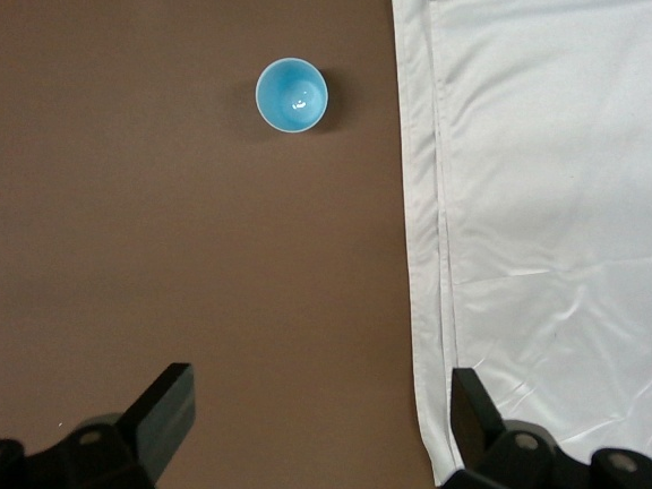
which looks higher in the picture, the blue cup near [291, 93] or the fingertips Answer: The blue cup near [291, 93]
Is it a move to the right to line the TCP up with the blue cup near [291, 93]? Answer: No
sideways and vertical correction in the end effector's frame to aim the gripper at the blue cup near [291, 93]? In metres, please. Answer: 0.063 left and 0.186 up
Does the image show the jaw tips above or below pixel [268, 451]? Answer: Above
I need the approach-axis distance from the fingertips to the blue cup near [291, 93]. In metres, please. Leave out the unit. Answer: 0.385
